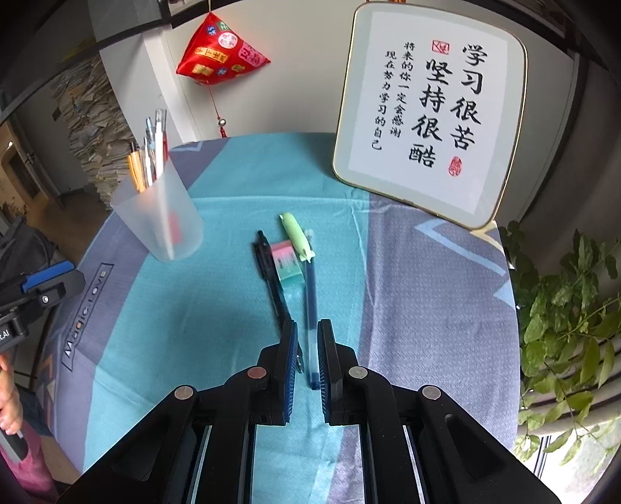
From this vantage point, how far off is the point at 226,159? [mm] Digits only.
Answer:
348
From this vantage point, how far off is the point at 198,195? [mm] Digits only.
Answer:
299
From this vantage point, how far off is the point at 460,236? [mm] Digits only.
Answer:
212
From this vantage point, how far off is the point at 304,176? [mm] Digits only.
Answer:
288
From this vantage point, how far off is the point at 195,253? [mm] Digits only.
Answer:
239
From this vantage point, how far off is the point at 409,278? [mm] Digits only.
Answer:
194
